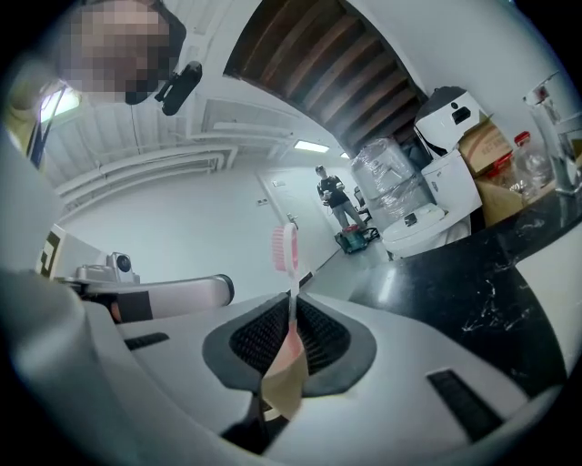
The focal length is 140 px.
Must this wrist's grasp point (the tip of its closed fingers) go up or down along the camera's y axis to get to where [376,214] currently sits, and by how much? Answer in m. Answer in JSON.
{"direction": "up", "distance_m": 0.194}

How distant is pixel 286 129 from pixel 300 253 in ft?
7.150

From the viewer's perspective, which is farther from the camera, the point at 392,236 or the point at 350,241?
the point at 350,241

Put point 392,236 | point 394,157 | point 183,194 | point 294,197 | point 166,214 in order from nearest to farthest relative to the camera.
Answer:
point 392,236
point 394,157
point 166,214
point 183,194
point 294,197

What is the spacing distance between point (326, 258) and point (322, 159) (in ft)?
10.636

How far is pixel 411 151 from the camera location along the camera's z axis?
48.94 inches

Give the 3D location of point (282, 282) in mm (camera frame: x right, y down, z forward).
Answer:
(-164, 812, 1997)

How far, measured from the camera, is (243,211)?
204.6cm

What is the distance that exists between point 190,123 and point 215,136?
1.298 ft

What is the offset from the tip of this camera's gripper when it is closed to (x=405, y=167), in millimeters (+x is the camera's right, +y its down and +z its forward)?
(924, -563, 777)

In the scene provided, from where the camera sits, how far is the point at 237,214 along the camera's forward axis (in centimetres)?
197.5

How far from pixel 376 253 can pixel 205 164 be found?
2905mm

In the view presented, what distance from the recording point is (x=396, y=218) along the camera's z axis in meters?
1.047

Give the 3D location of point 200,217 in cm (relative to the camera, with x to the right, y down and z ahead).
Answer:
(-125.1, -15.1, 164.5)

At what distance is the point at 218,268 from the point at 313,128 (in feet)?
10.709

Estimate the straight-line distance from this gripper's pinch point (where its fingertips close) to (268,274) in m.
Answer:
1.950

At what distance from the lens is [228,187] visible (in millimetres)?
2037

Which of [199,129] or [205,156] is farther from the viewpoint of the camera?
[205,156]

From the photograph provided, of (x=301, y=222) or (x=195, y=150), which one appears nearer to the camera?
(x=195, y=150)

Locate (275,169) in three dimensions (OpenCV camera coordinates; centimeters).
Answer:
(-38.6, -126.6, 277.2)

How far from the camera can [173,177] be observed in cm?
155.2

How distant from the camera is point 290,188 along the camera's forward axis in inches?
110.99

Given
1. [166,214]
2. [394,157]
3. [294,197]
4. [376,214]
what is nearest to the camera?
[394,157]

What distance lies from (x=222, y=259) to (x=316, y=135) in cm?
332.5

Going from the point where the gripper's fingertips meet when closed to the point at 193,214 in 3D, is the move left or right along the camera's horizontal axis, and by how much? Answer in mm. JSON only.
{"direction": "left", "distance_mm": 1334}

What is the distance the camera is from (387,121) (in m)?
1.412

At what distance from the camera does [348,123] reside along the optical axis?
58.59 inches
